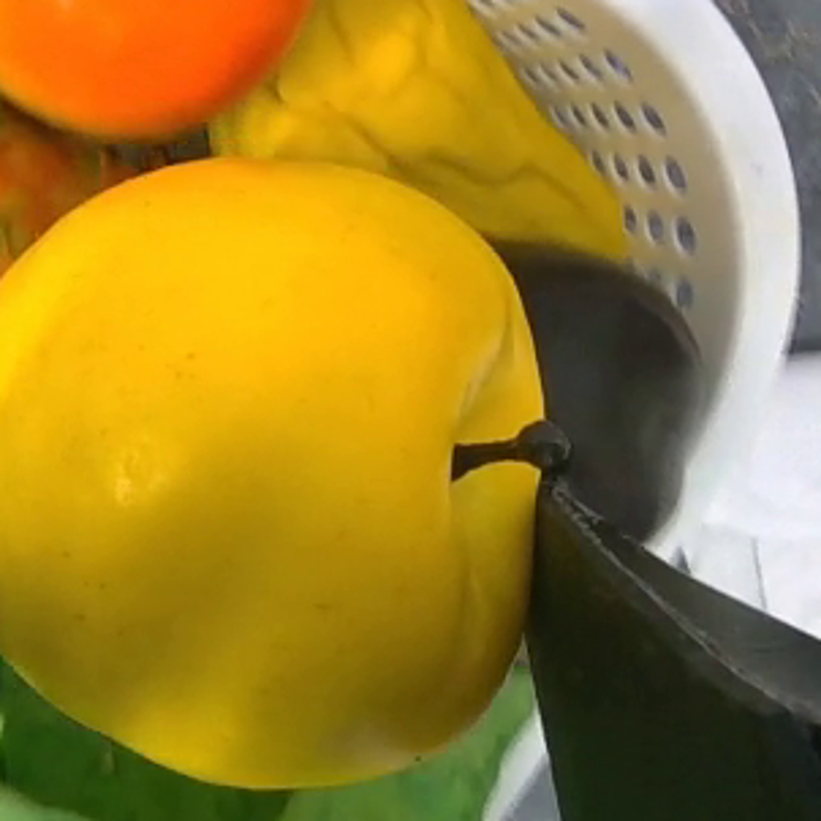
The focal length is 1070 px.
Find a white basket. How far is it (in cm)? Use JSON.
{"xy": [683, 91], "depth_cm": 17.6}
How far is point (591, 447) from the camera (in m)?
0.171
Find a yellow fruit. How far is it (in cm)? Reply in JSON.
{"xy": [235, 474], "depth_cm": 10.9}
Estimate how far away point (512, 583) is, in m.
0.126
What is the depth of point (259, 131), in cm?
20.0
